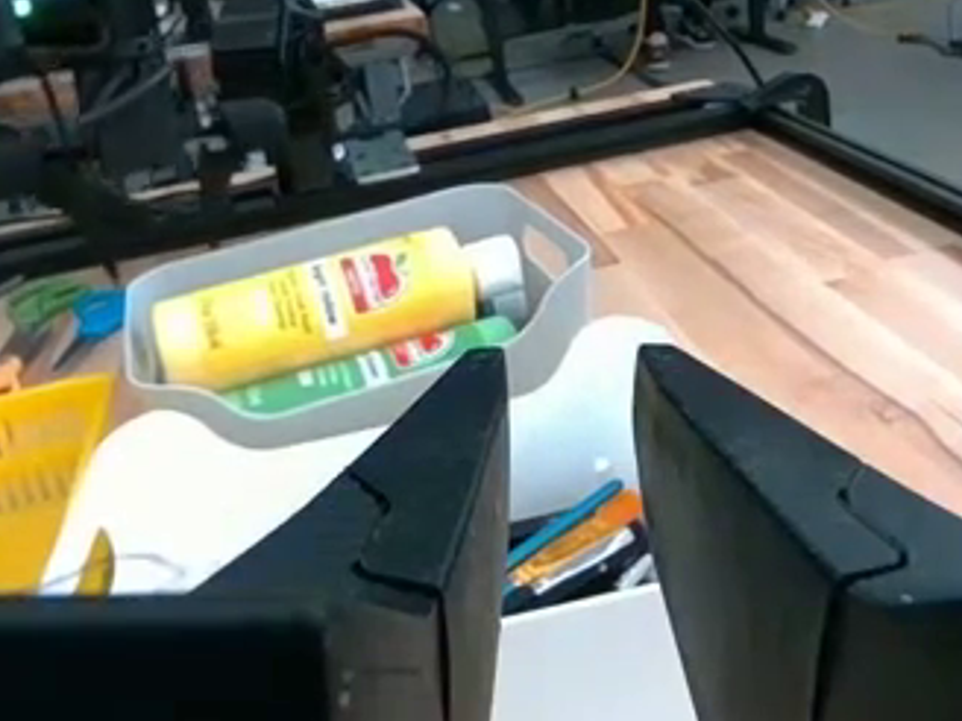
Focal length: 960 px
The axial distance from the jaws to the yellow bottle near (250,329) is 10 inches.
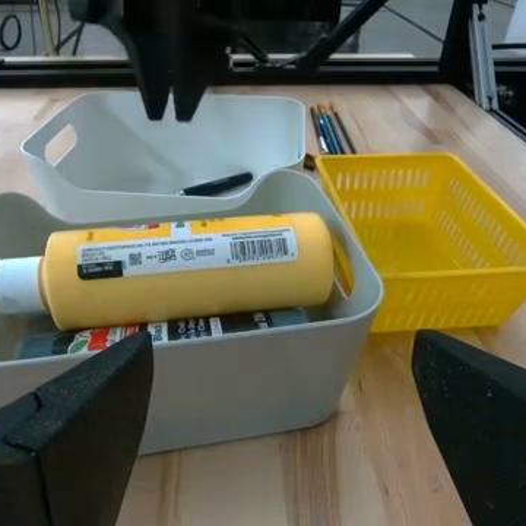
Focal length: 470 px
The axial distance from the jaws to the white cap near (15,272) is 5 inches.
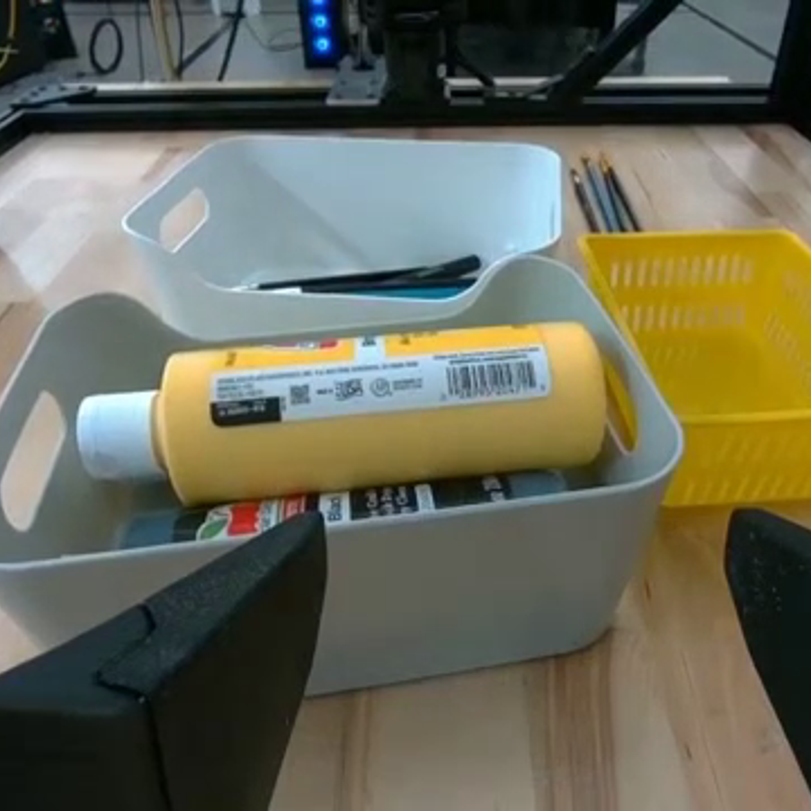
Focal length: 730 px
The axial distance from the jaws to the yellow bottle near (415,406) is 4 inches.
